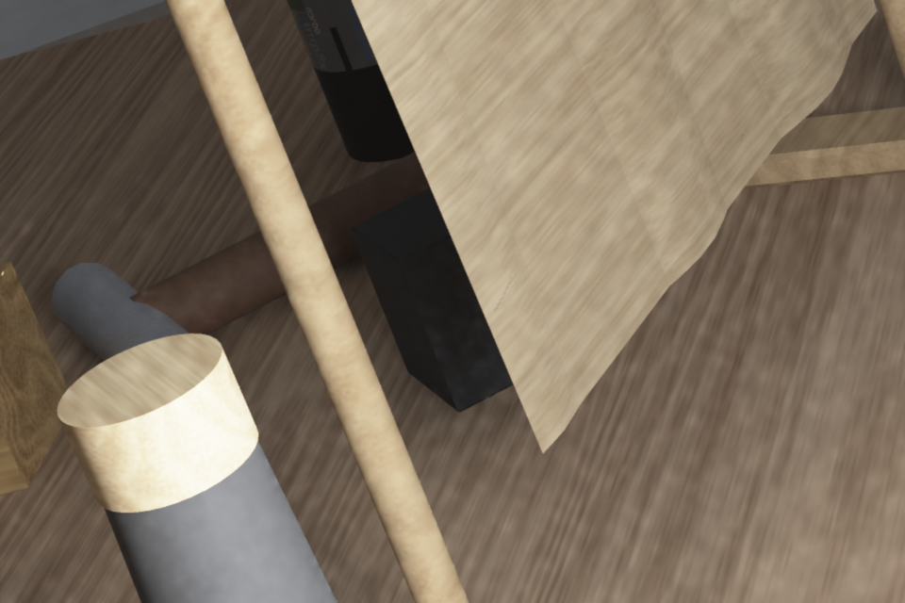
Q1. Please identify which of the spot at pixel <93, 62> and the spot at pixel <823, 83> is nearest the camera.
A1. spot at pixel <823, 83>

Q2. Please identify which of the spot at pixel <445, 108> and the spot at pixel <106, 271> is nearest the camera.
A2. spot at pixel <445, 108>

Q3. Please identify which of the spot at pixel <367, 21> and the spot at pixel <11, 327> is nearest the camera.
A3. spot at pixel <367, 21>

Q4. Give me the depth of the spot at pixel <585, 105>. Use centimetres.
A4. 87.8

